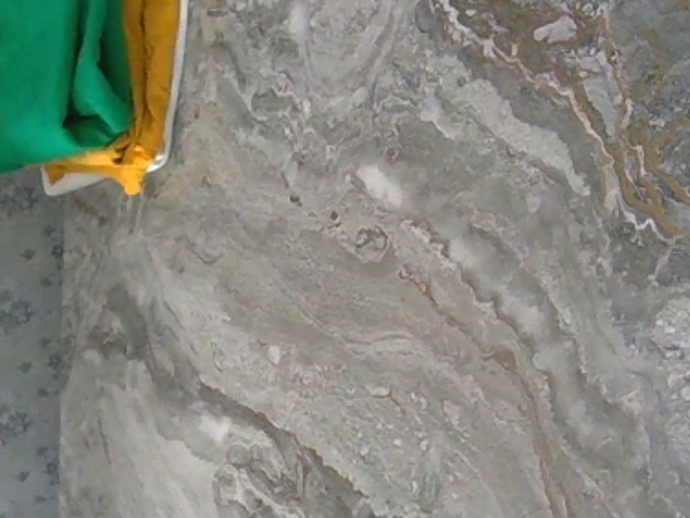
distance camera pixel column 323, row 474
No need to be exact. 34 cm
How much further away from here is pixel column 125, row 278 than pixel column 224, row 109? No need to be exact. 11 cm
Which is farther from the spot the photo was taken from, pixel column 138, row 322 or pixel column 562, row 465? Pixel column 138, row 322
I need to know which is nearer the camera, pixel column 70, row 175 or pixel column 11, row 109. Pixel column 11, row 109
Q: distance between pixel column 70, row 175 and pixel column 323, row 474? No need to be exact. 37 cm
